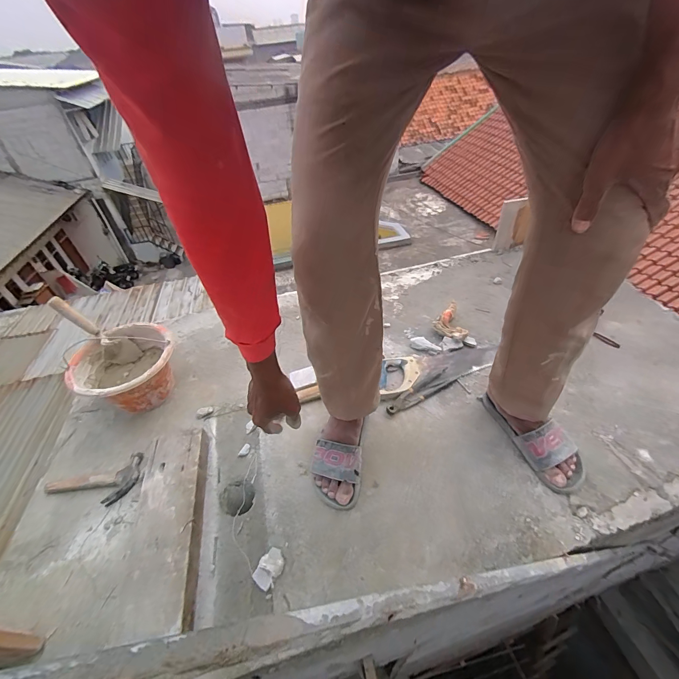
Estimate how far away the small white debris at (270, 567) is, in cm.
63.0
